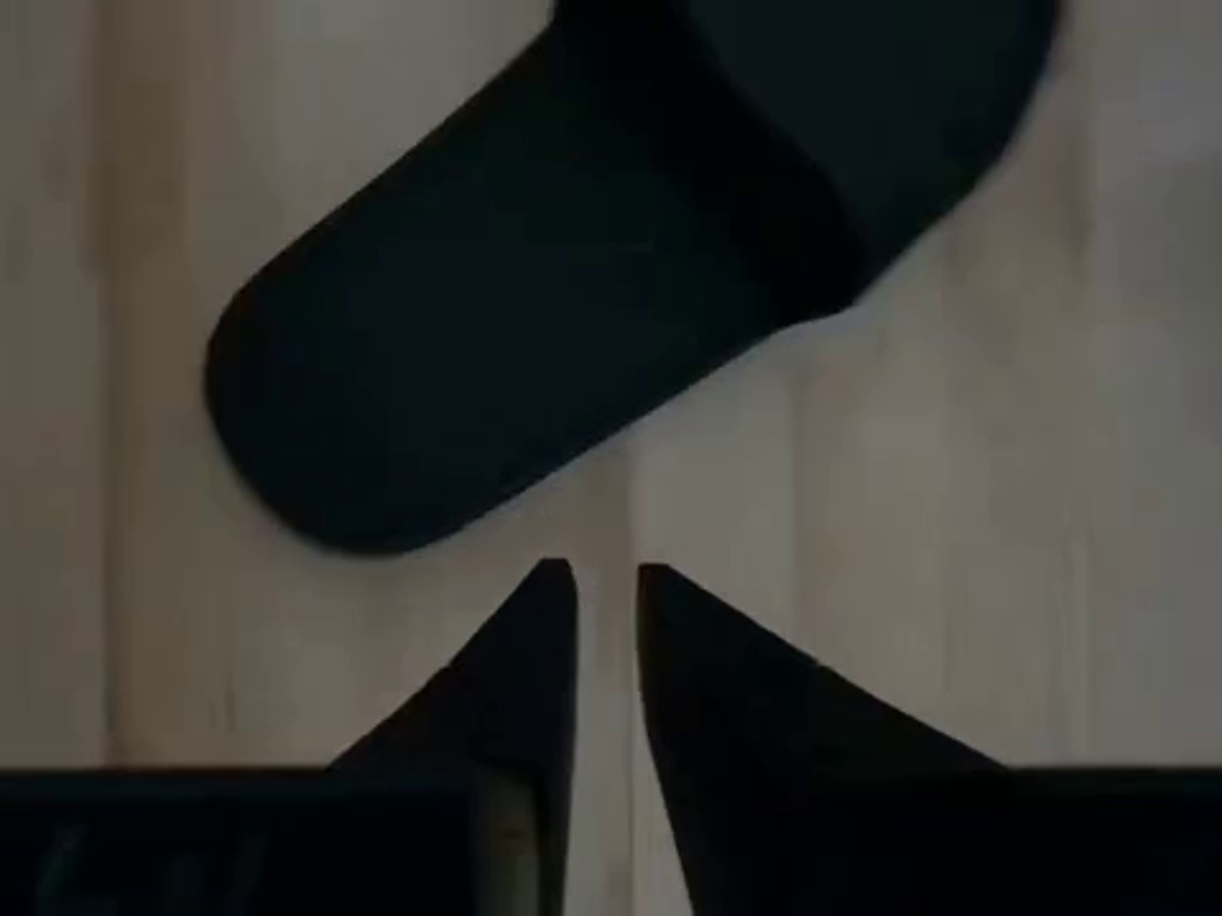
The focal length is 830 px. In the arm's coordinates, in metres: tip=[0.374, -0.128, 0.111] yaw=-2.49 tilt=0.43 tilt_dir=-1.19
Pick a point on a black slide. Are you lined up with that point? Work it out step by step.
Black slide: pixel (687, 177)
Where the gripper would land: (522, 565)
Error right in the picture ~ 0.036 m
Error up in the picture ~ 0.091 m
Picture right, in the arm's axes = (cos(yaw), sin(yaw)) = (cos(-2.49), sin(-2.49)) = (-0.795, -0.606)
Picture up, in the arm's axes = (-sin(yaw), cos(yaw)) = (0.606, -0.795)
Move = error right * picture right + error up * picture up = 0.036 * (-0.795, -0.606) + 0.091 * (0.606, -0.795) = (0.027, -0.094) m
Goal = tip + move = (0.374, -0.128) + (0.027, -0.094) = (0.401, -0.222) m
Length of the move = sqrt(0.027**2 + (-0.094)**2) = 0.098 m
Lined up (within 0.02 m)? 0.098 >= 0.02, so no
